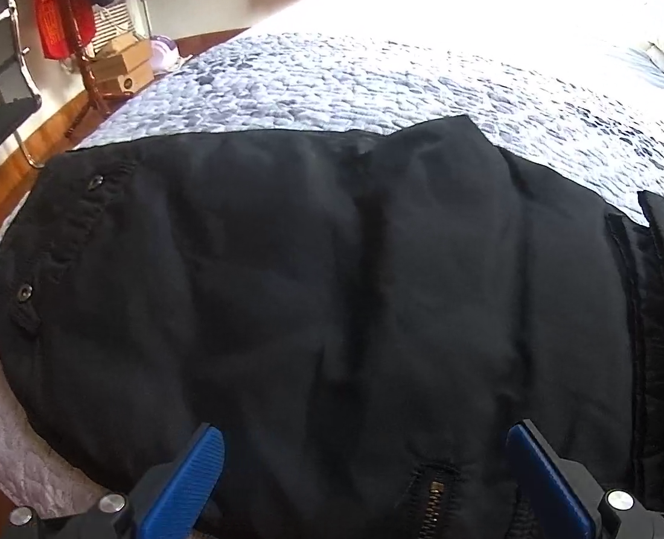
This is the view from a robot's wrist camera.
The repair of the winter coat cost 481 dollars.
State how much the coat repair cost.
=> The coat repair cost 481 dollars.
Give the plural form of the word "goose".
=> The plural of "goose" is "geese".
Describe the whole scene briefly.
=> A black garment with metal snaps and a small zipper is spread out on a bed with a patterned quilted cover. Two gripper fingers with blue pads reach in from the bottom edge. Cardboard boxes, a red item and part of a chair are in the background at the upper left.
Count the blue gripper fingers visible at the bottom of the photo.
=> Two blue fingers
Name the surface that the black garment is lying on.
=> A bed with a quilted cover
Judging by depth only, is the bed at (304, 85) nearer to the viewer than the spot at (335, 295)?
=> No.
